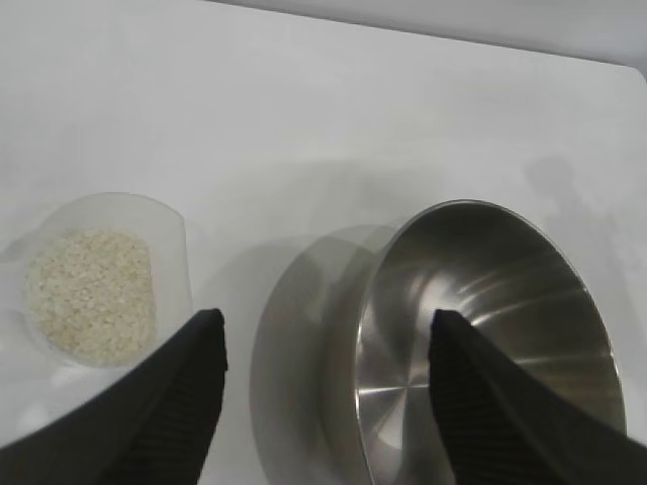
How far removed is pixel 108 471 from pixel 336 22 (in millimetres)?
422

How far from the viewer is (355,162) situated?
39.8 cm

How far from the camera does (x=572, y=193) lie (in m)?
0.538

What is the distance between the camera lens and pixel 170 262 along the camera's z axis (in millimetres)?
300

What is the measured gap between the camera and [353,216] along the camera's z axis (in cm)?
38.1

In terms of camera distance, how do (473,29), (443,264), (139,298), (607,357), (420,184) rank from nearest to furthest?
(139,298) < (607,357) < (443,264) < (420,184) < (473,29)

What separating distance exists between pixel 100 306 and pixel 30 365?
0.059 meters

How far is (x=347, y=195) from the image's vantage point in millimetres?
384

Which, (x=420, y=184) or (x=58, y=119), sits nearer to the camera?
(x=58, y=119)

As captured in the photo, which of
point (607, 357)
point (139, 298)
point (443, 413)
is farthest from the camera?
point (607, 357)

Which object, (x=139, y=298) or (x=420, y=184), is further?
(x=420, y=184)

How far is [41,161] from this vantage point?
275 millimetres

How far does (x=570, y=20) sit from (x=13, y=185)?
0.552 m

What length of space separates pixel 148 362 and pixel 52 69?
25.8cm

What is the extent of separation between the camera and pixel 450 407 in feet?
0.352

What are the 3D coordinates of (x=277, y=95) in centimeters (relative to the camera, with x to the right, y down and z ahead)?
(-3.8, -9.6, 37.6)

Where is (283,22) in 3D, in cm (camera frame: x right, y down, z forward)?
(-3.6, -15.7, 39.9)

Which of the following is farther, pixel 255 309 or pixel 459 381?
pixel 255 309

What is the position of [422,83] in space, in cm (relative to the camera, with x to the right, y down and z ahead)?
(8.2, -13.1, 47.0)

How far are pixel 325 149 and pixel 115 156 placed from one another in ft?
0.486

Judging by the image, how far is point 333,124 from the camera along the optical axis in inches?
15.63

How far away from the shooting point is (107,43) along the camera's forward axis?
31.4cm
